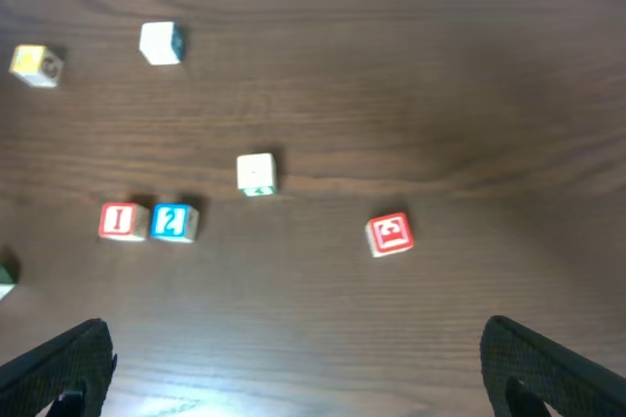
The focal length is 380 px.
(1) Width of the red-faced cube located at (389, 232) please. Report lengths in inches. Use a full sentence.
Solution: The red-faced cube located at (389, 232) has a width of 1.4 inches.
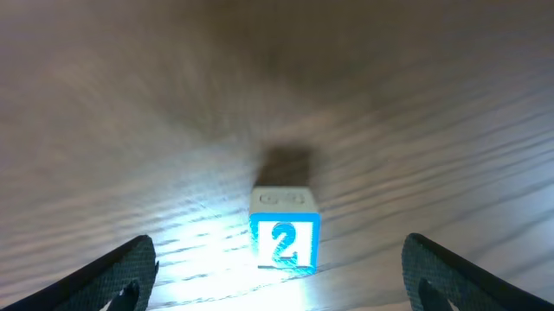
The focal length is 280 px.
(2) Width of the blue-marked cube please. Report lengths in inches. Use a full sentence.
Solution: The blue-marked cube has a width of 1.1 inches.
